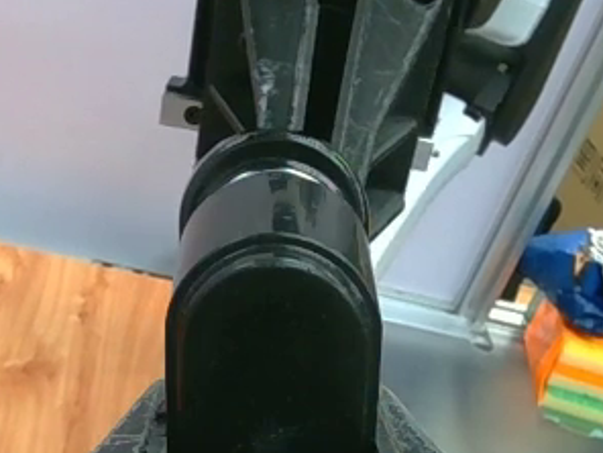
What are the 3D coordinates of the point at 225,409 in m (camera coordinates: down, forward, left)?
(0.023, 0.107, 0.009)

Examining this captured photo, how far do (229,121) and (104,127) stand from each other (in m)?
0.608

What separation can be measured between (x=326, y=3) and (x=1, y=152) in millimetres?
653

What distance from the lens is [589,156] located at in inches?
118.49

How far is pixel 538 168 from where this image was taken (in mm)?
833

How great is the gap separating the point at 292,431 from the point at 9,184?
2.546 ft

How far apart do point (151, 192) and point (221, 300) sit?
2.484ft

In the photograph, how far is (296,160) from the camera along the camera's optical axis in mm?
136

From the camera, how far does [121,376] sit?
0.689 meters

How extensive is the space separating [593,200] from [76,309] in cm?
248.5

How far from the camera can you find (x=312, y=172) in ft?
0.429

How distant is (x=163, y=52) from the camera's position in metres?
0.779

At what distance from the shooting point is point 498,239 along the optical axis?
2.861 feet

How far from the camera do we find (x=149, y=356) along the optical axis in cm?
72.2

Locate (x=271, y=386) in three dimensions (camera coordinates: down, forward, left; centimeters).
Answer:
(2.0, 10.7, 0.4)

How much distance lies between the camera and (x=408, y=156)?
22.4 cm

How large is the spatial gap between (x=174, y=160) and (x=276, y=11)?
640mm

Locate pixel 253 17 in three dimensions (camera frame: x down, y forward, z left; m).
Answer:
(-0.047, 0.203, 0.011)
